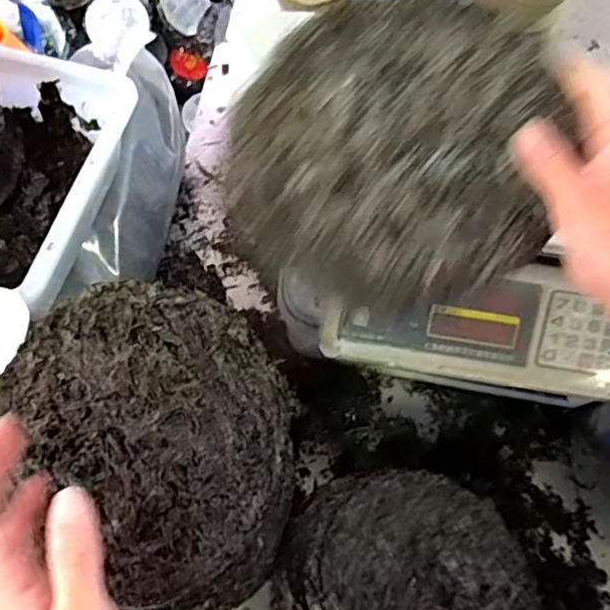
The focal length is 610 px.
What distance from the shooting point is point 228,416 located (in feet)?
1.332

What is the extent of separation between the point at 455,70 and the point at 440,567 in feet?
1.408

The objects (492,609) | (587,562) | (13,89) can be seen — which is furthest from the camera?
(587,562)

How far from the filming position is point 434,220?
394 mm

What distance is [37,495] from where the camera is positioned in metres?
0.351

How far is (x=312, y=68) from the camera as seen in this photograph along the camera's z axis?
1.176ft

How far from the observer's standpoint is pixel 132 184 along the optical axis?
71.6 centimetres

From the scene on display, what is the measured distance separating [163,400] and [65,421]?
2.54 inches

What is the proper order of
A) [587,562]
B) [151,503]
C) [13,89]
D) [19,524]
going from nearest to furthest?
[19,524], [151,503], [13,89], [587,562]

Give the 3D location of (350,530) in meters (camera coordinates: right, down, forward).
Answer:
(0.040, 0.205, 0.576)

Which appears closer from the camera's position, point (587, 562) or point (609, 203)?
point (609, 203)

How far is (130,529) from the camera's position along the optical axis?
0.367m

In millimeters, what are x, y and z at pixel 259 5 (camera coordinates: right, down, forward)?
(-82, -541, 1058)

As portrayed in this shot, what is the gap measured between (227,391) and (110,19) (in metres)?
1.333

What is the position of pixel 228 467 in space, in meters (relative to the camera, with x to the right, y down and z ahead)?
(-0.050, 0.103, 0.392)

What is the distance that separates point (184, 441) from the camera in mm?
396

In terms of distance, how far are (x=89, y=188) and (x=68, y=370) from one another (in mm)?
221

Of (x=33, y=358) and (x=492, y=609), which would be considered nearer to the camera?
(x=33, y=358)

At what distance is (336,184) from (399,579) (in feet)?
1.205

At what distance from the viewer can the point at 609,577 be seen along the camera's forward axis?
0.721m

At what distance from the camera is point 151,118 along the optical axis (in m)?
0.752

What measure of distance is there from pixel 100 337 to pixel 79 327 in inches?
0.70

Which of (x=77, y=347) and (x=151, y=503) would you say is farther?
(x=77, y=347)
